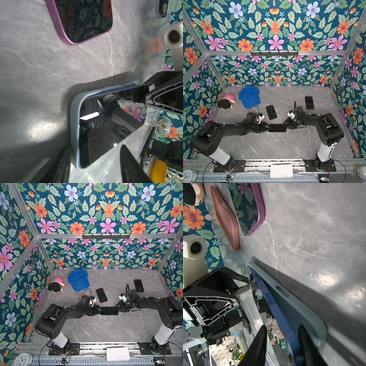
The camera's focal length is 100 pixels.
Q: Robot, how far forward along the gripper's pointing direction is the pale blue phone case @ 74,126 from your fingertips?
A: 0.008 m
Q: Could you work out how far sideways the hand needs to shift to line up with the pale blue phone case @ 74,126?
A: 0.020 m left
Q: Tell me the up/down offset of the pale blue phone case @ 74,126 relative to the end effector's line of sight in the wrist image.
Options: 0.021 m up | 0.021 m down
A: 0.021 m up
